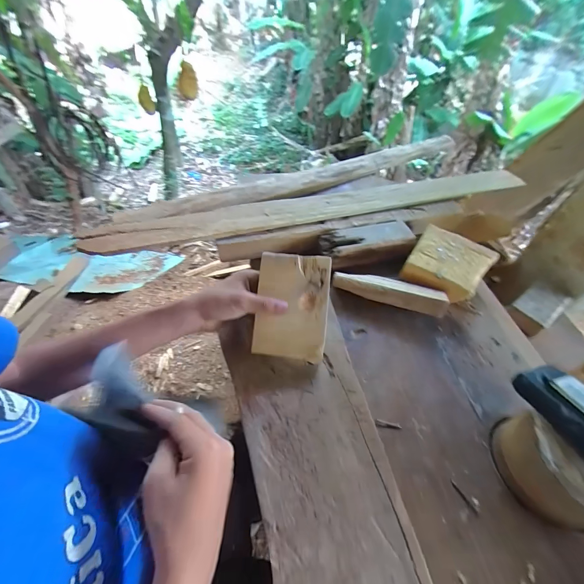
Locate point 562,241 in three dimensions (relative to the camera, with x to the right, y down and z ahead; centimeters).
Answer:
(53.4, -10.1, 59.0)

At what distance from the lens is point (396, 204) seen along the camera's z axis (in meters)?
0.553

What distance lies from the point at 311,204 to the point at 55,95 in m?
2.486

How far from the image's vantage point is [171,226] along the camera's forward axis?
0.475 m

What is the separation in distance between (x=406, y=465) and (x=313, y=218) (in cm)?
37.8

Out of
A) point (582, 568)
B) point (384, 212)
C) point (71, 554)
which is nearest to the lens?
point (71, 554)

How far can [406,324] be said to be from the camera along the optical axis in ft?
1.411

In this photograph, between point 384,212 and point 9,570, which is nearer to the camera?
point 9,570

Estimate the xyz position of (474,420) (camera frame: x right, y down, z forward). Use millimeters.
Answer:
(214, 150, 350)

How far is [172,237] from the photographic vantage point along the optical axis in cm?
46.5

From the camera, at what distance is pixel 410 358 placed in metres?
0.400

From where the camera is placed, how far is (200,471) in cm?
21.1

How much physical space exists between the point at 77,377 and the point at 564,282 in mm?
789

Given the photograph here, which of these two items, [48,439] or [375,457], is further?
[375,457]

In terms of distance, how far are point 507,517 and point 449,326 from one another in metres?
0.224

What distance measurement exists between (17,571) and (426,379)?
1.287 feet

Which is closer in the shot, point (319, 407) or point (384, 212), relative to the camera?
point (319, 407)

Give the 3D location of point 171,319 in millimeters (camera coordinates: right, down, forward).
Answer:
(-135, 31, 335)

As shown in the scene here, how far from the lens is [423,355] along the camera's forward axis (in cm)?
40.3

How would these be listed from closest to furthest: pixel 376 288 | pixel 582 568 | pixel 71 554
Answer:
pixel 71 554
pixel 582 568
pixel 376 288

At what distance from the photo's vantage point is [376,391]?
0.368 meters

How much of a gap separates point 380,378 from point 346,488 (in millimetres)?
141

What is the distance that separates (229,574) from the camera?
40.6 centimetres
